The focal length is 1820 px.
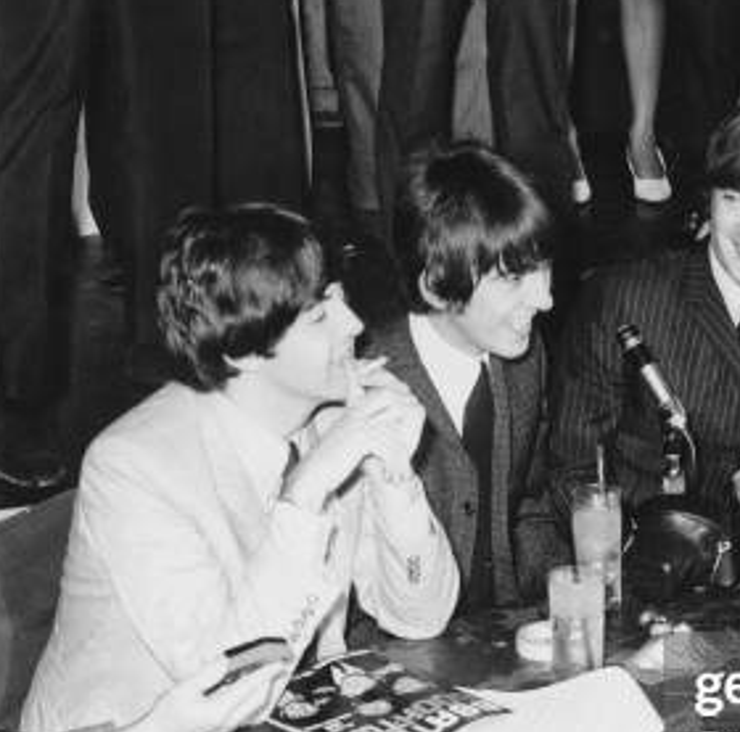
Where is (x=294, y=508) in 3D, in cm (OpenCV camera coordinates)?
(-10, 18, 236)

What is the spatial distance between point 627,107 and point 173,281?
3462mm

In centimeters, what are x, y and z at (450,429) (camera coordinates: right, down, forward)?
(12, 10, 274)

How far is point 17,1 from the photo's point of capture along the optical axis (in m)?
3.29

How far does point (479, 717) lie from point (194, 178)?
1.70m

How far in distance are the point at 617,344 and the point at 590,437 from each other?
16cm

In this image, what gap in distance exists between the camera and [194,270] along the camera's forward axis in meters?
2.50

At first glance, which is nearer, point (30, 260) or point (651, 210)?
point (30, 260)

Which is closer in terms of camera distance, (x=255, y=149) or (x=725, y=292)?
(x=725, y=292)

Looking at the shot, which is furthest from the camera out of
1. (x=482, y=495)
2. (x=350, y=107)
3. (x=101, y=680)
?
(x=350, y=107)

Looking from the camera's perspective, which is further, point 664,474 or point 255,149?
point 255,149

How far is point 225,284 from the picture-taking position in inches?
96.9

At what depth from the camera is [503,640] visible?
92.4 inches

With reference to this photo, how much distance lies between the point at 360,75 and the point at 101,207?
1.21 meters

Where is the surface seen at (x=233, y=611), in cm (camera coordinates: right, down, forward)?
(-18, 32, 237)

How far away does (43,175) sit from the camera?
130 inches

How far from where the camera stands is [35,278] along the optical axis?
3.33 meters

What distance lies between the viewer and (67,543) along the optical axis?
2.66 meters

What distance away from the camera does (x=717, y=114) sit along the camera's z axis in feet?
15.3

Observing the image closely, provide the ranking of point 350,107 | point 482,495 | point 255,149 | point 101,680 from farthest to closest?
point 350,107 → point 255,149 → point 482,495 → point 101,680

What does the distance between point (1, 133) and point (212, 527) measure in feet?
3.75

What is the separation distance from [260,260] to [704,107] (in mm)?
2521

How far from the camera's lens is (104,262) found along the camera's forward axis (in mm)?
4742
